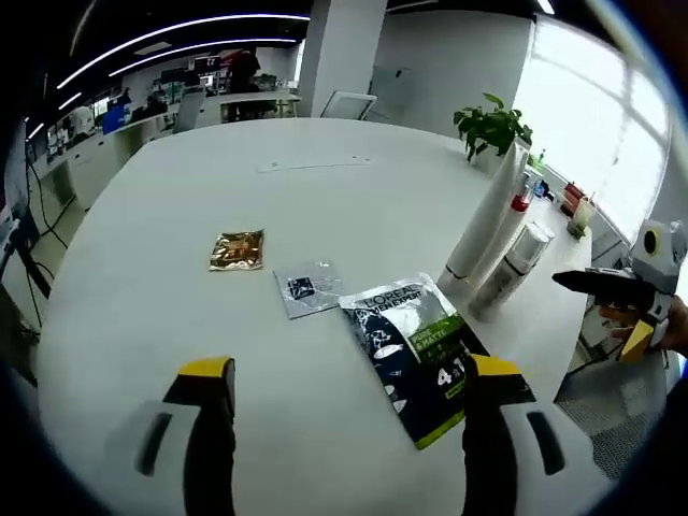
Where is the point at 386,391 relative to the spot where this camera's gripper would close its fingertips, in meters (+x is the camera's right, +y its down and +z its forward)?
(0.033, 0.059, 0.036)

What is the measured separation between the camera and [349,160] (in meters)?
0.514

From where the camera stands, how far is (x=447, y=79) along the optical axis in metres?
1.903

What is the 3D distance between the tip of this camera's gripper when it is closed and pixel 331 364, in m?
0.064

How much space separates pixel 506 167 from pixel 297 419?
25.7 centimetres

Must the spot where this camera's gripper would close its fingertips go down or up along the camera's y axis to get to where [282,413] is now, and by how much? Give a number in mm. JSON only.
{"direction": "down", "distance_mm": 67}

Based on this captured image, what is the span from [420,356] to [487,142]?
0.863 metres

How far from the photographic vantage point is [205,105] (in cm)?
138.5

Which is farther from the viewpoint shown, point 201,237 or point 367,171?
point 367,171

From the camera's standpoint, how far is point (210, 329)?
0.564 feet

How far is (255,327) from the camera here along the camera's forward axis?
7.31 inches

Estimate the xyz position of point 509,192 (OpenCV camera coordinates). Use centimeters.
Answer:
(13.9, -5.6, 15.6)

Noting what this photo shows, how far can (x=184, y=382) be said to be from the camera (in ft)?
0.215

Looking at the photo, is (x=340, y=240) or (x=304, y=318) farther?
(x=340, y=240)

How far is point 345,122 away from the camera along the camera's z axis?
91.6 cm

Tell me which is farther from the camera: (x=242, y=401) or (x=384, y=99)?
(x=384, y=99)

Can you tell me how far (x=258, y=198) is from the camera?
335 millimetres

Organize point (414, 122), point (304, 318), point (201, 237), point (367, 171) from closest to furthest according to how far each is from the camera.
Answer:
point (304, 318) → point (201, 237) → point (367, 171) → point (414, 122)

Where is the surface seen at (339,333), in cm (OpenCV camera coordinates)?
(-0.9, 6.9, 19.7)

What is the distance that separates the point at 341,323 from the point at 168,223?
294 millimetres

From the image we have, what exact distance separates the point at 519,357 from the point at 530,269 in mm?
112

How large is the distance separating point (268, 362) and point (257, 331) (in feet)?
0.104

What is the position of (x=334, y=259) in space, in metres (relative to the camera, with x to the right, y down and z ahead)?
(-0.016, 0.003, 0.264)

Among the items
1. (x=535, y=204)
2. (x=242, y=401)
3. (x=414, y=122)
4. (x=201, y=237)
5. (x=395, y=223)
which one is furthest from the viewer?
(x=414, y=122)

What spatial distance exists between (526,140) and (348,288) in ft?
3.146

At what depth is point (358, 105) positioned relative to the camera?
3.695 feet

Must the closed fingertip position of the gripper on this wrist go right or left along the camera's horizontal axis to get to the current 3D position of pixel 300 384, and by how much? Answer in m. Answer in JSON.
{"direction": "left", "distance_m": 0.036}
